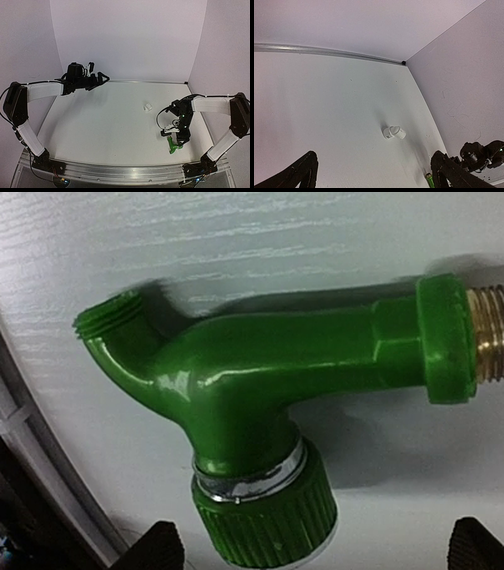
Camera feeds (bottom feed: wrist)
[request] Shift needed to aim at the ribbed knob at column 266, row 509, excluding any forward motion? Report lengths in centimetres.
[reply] left: 1.4 cm, up: 0.6 cm
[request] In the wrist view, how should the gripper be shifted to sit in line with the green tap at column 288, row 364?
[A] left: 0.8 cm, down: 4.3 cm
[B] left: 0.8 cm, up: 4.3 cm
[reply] [B] left: 0.8 cm, up: 4.3 cm
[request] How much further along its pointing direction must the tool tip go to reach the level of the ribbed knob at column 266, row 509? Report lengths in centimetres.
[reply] 0.5 cm
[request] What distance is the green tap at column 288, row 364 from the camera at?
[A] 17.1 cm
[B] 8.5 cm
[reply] [B] 8.5 cm
